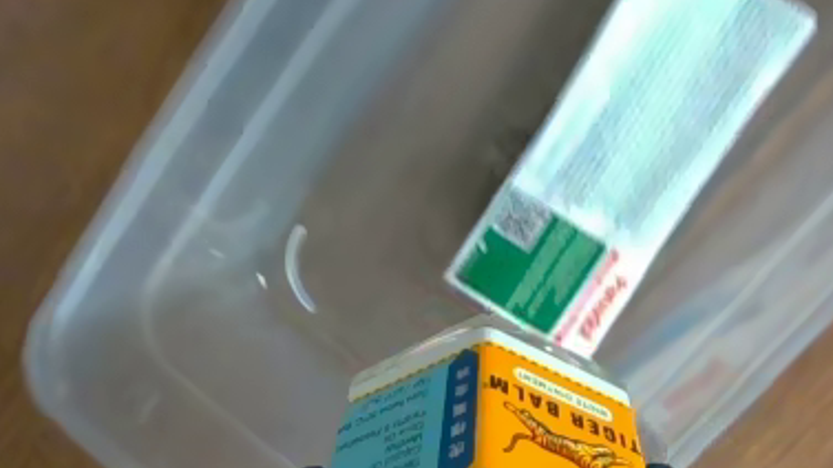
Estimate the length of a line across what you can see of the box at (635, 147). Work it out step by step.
Real size ≈ 4.8 cm
Opposite edges: (558, 100), (701, 187)
Size in the image = √((701 − 558)² + (187 − 100)²) = 167 px
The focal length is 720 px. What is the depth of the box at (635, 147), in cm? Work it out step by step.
Depth = focal length × real size ÷ size in the image = 720 × 4.8 ÷ 167 = 20.7 cm
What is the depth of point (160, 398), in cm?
18.4
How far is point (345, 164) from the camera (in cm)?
25.1
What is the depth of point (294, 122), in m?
0.251
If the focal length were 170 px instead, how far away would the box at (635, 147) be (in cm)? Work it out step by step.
Depth = focal length × real size ÷ size in the image = 170 × 4.8 ÷ 167 = 4.9 cm
